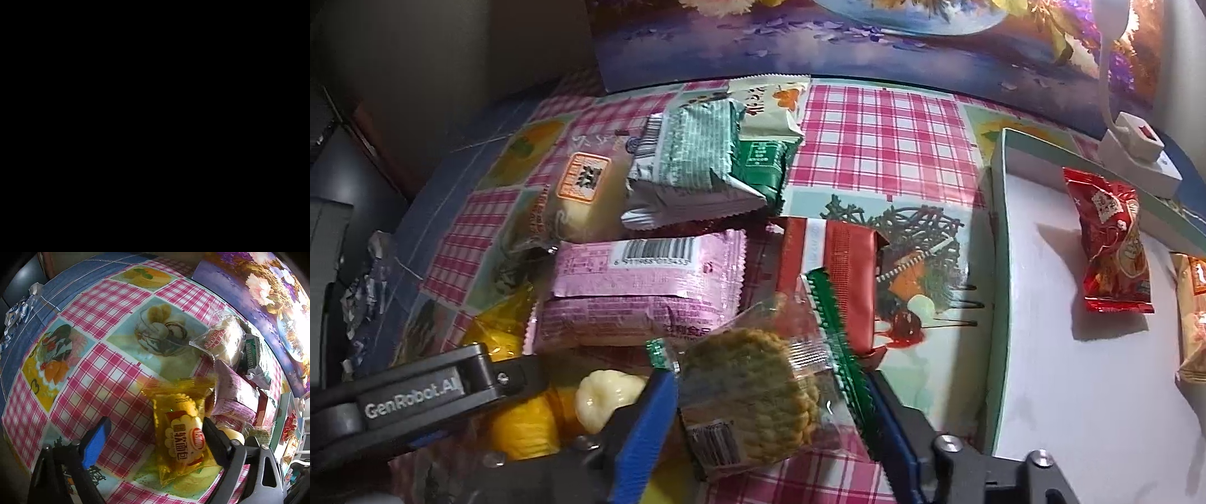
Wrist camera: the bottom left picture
distant one of the yellow bread packet located at [182, 438], the pink checked tablecloth located at [108, 302] - the pink checked tablecloth
camera-to-surface at [214, 338] distance - 4.4 inches
range to the surface at [244, 381] - 4.4 inches
the surface at [109, 398] camera distance - 4.9 inches
depth of the surface at [127, 477] - 4.3 inches
the surface at [74, 382] camera depth - 4.8 inches
closer one (the surface at [176, 312], the surface at [113, 477]) - the surface at [113, 477]
the yellow bread packet located at [182, 438] / the surface at [244, 381] distance - 3.9 inches
